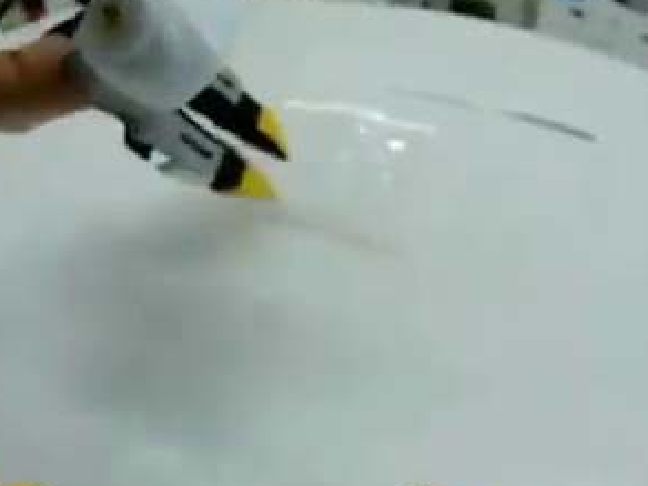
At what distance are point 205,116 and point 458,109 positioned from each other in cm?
35.4

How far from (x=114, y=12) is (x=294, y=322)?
197 mm

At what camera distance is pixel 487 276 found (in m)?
0.32

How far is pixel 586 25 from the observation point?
191.8 centimetres

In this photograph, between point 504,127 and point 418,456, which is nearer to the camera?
point 418,456

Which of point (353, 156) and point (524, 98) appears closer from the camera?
point (353, 156)

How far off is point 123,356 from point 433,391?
17.8 centimetres

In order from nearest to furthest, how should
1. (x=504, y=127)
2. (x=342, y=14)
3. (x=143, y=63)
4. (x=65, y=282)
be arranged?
(x=143, y=63) → (x=65, y=282) → (x=504, y=127) → (x=342, y=14)

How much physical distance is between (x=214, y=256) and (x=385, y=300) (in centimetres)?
12.2

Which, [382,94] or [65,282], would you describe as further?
[382,94]

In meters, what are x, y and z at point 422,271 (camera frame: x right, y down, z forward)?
(0.068, 0.019, 0.319)

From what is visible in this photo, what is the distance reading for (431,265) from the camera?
324 mm

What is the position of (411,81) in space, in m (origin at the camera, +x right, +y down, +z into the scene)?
(0.127, -0.220, 0.615)

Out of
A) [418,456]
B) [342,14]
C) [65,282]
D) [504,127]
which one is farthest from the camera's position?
[342,14]

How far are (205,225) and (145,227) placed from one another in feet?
0.16

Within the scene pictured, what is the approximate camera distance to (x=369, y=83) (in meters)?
0.60

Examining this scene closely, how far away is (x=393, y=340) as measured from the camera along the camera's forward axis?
0.889ft

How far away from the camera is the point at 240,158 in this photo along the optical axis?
31.0 centimetres

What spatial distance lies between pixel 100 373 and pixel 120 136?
0.32 meters

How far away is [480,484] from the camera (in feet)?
0.66

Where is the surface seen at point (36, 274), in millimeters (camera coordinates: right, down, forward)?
(-210, 22, 301)

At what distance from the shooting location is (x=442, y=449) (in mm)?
217

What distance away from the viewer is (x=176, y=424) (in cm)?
21.9
